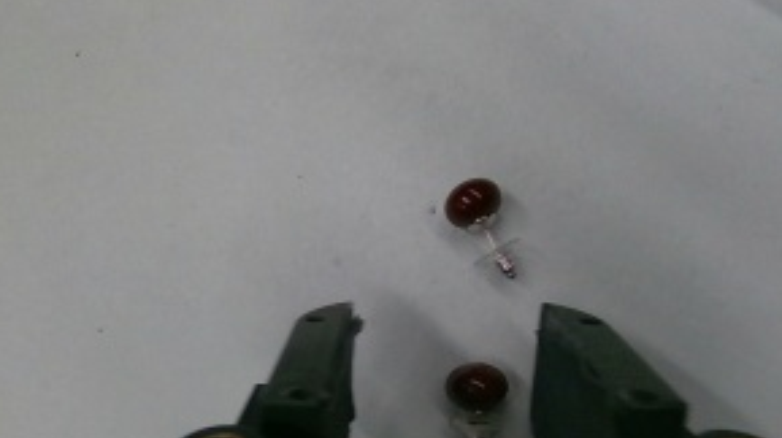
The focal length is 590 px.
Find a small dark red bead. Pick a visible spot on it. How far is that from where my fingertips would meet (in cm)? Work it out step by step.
Where the fingertips would meet: pixel (432, 339), depth ≈ 11.2 cm
Small dark red bead: pixel (472, 204), depth ≈ 11.4 cm
Forward = object depth − fingertip depth = 11.4 − 11.2 = 0.2 cm
Right of the fingertips ≈ 0.8 cm
Down from the fingertips ≈ -2.6 cm
Distance = √(forward² + right² + down²) = √(0.2² + 0.8² + (-2.6)²) = 2.7 cm
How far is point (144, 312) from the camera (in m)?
0.131
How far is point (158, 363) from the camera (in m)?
0.128
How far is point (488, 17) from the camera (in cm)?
12.9
